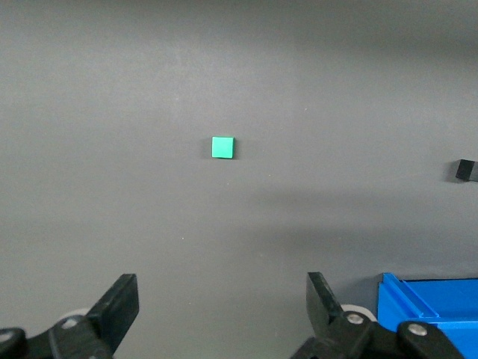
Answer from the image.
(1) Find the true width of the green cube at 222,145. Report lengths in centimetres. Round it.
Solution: About 4 centimetres, judging by the image.
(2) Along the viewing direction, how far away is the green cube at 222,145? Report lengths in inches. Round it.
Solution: Depth: 20 inches.
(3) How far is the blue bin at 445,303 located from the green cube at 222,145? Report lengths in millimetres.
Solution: 467 millimetres or so.
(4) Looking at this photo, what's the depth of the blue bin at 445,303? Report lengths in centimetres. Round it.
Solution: That's 49 centimetres.
